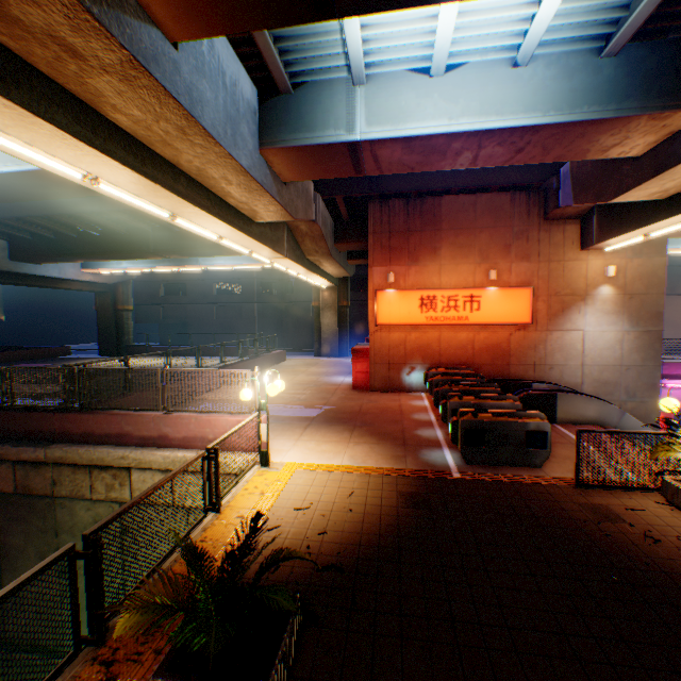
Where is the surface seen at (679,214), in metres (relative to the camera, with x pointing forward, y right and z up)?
(9.37, 9.32, 3.47)

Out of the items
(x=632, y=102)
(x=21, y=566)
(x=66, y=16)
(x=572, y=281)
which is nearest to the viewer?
(x=66, y=16)

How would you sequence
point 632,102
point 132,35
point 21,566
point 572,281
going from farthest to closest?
point 572,281 > point 21,566 > point 632,102 > point 132,35

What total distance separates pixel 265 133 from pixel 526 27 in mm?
5879

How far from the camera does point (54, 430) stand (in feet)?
31.3

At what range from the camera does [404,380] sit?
627 inches

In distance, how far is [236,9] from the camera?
463cm

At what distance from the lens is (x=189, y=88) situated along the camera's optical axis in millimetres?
5566

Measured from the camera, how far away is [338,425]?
11023mm

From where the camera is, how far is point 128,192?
723cm

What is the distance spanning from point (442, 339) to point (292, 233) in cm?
860

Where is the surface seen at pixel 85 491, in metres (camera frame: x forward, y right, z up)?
(9.27, -6.94, -4.10)

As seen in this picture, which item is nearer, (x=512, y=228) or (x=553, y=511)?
(x=553, y=511)

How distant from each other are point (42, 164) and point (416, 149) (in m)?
7.78

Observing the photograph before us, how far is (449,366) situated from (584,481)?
867 centimetres

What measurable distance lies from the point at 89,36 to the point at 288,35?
4432mm

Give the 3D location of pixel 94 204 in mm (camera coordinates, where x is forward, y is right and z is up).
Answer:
(17797, -12875, 7091)

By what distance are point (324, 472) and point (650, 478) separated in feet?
21.0

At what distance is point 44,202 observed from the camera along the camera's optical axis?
18234mm

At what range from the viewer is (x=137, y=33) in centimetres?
443

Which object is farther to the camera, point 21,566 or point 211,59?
point 21,566

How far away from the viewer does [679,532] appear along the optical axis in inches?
212

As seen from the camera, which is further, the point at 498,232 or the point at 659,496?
the point at 498,232
